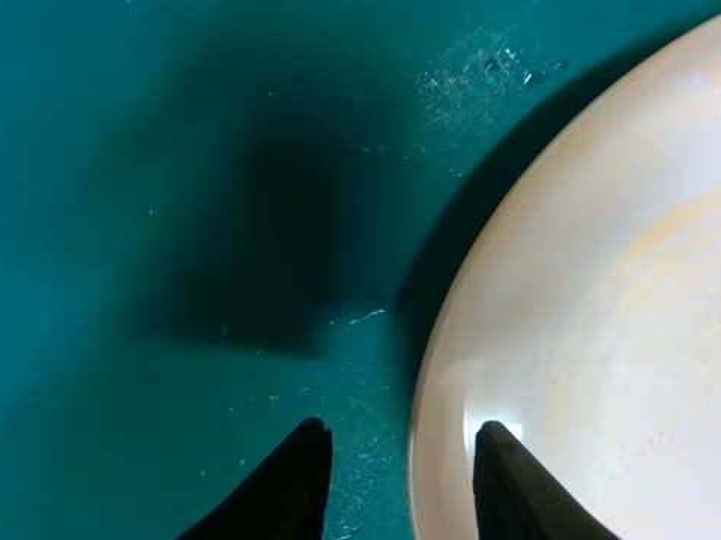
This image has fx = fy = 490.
- the spot at pixel x=233, y=405 z-depth: 12.0 cm.
- camera range to the spot at pixel x=203, y=294: 11.3 cm.
- plate pixel: x=672, y=270
